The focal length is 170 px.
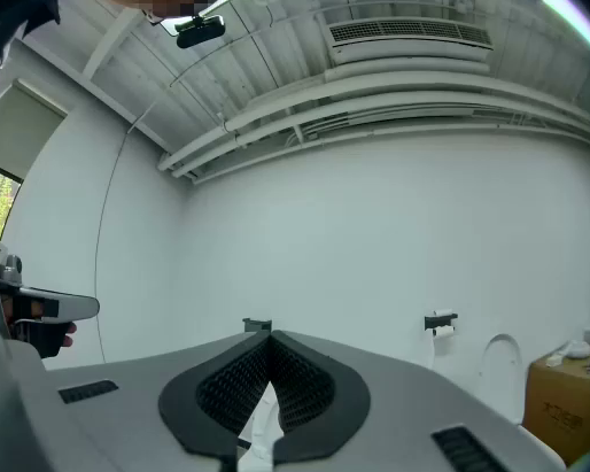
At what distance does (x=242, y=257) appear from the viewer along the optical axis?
1.345 metres

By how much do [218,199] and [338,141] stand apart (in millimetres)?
1300

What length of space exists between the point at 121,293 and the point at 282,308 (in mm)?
1388

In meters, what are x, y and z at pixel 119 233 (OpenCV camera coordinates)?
(-1.514, -0.047, 1.070)

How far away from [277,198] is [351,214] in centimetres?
62.4

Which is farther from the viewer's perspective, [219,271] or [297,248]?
[219,271]

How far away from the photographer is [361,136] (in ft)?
4.368

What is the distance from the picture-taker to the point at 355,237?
44.81 inches

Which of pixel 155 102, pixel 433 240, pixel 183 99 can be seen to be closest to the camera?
pixel 433 240

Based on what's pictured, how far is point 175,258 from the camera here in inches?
63.75

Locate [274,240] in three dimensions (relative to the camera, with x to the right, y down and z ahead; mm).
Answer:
(-152, 35, 1310)

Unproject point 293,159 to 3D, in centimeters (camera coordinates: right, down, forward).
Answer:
(-0.5, -72.0, 156.2)

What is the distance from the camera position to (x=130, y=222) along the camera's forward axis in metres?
1.178

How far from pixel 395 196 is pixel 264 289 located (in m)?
1.137

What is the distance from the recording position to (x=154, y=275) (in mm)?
1342

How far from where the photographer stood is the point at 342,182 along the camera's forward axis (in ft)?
4.314

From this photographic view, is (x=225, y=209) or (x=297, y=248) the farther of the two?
(x=225, y=209)

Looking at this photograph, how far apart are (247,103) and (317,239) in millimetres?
1387

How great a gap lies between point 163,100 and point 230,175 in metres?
1.038

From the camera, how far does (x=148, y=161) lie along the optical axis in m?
1.405

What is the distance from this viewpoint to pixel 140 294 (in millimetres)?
1162

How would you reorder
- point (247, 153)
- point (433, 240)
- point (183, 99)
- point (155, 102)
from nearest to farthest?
point (433, 240) < point (155, 102) < point (183, 99) < point (247, 153)

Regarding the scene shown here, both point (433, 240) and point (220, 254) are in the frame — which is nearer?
point (433, 240)
